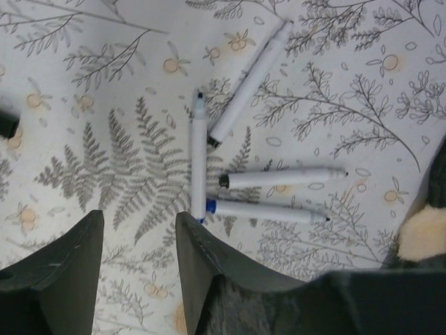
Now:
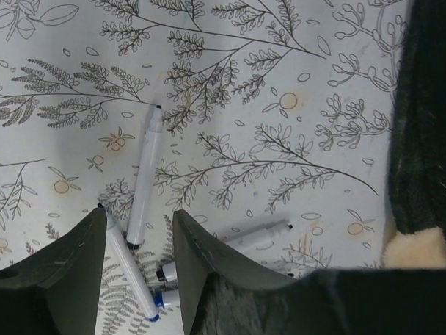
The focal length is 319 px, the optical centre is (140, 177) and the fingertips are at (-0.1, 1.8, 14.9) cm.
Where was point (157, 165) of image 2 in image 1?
[263, 78]
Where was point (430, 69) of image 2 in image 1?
out of view
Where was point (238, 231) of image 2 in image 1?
[300, 164]
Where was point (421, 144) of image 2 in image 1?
out of view
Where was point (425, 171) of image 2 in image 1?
out of view
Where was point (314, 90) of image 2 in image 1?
[413, 61]
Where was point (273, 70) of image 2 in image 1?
[391, 30]
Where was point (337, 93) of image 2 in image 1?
[428, 71]
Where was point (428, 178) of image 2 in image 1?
out of view
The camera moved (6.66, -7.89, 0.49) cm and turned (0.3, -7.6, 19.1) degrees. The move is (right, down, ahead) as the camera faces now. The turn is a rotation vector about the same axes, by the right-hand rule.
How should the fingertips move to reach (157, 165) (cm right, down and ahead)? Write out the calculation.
Same point in image 1: (263, 78)
Lens distortion: small
With the camera's turn undone = (263, 78) rotated by (-0.3, 7.6, -19.1) degrees = (271, 31)
Shift in y = 31 − 165 = -134 px
Pixels from centre = 31 − 177 = -146 px
Depth = (focal length × move down − pixels from centre × move ahead) ÷ shift = (319 × (-7.89) − (-146) × 0.49) ÷ (-134) = (-2516.91 − (-71.54)) ÷ (-134) = -2445.37 ÷ (-134) = 18.2 cm
Right of the camera = (x − centre x) × depth ÷ focal length = (157 − 140) × 18.2 ÷ 319 = 1.0 cm
Down from the camera = (y − centre y) × depth ÷ focal length = (165 − 177) × 18.2 ÷ 319 = -0.7 cm
Offset = (right, down, depth) − fingertips = (1.0, -0.7, 18.2) − (-0.1, 1.8, 14.9) = (1.1, -2.5, 3.3) cm
Would closing now pinch that exact spot? no
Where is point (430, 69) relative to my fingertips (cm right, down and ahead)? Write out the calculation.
Same point in image 1: out of view, so can't triangulate
Depth ≈ 15.1 cm
Right of the camera ≈ 13.9 cm
Down from the camera ≈ -5.2 cm
Offset = (right, down, depth) − fingertips = (13.9, -5.2, 15.1) − (-0.1, 1.8, 14.9) = (14.0, -7.0, 0.2) cm
Would closing now pinch that exact spot? no
